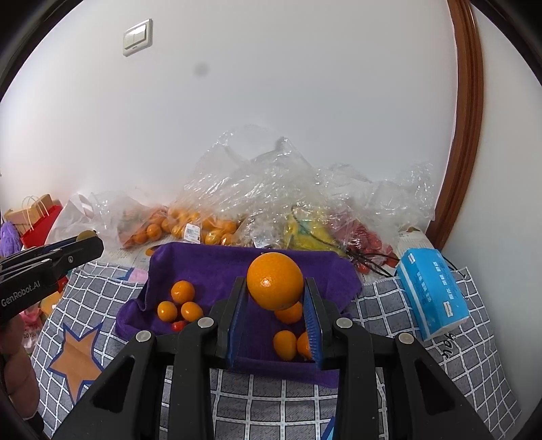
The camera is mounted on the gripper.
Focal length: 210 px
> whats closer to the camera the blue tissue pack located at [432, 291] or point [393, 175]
blue tissue pack located at [432, 291]
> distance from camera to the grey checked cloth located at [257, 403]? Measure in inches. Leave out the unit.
7.7
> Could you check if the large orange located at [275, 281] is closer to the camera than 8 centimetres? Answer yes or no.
No.
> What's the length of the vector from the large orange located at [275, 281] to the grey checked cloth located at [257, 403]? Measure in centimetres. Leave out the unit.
21.3
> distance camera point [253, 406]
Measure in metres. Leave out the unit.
0.192
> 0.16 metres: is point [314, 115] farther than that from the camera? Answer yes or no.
Yes.
